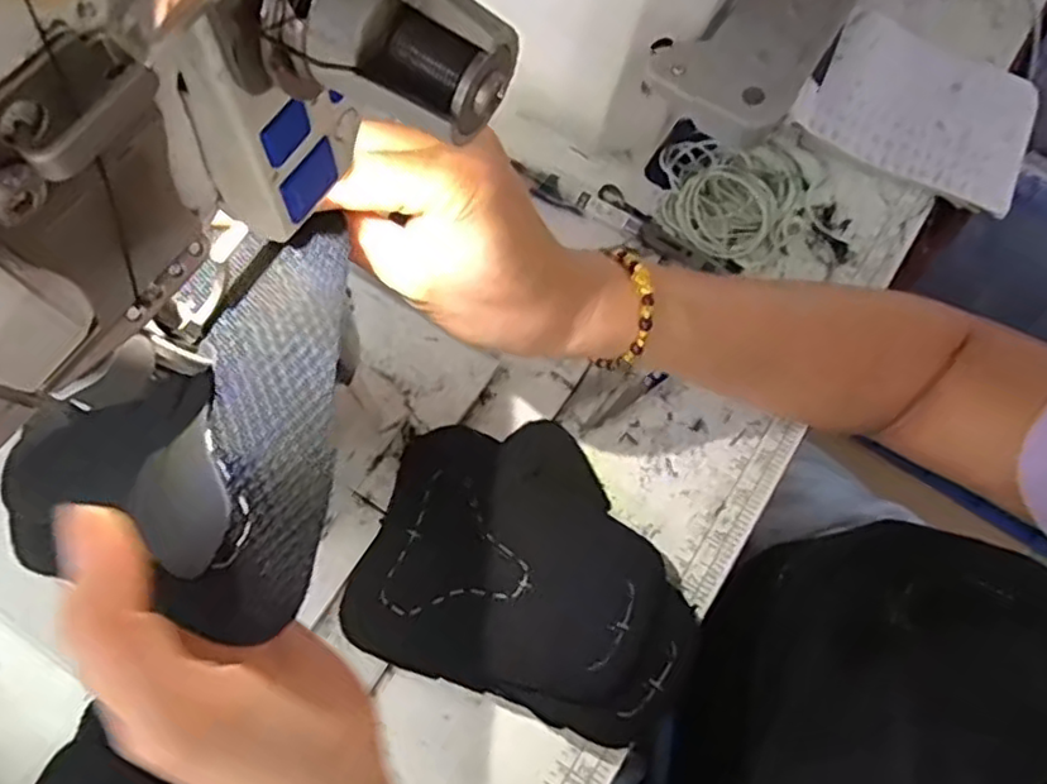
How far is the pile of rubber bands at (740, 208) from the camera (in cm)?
46.3
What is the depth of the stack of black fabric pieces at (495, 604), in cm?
37.7
